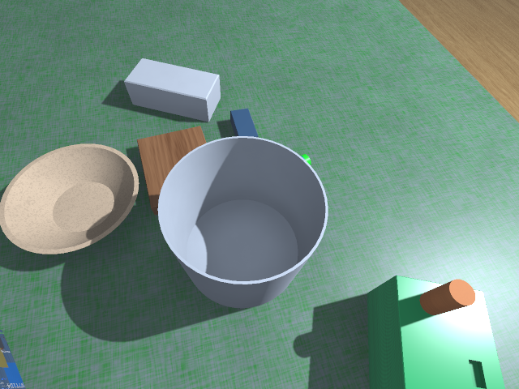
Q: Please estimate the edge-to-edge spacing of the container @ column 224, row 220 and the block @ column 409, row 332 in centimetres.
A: 7.7 cm.
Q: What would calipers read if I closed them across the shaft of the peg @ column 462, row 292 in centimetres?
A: 1.9 cm.
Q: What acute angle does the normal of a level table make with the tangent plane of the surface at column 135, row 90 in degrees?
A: 0 deg.
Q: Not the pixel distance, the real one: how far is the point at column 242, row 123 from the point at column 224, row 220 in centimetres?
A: 14.3 cm.
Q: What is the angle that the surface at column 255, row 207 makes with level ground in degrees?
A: 0 deg.
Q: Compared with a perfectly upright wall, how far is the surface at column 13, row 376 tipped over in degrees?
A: 0 deg.
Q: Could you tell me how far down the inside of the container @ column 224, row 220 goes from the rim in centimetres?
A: 10.9 cm.
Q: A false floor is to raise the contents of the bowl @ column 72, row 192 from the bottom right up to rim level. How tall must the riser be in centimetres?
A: 2.9 cm.
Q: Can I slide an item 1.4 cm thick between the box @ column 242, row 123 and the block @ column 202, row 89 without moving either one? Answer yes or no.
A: Yes.
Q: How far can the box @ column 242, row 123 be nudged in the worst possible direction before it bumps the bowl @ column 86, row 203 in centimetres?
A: 13.5 cm.
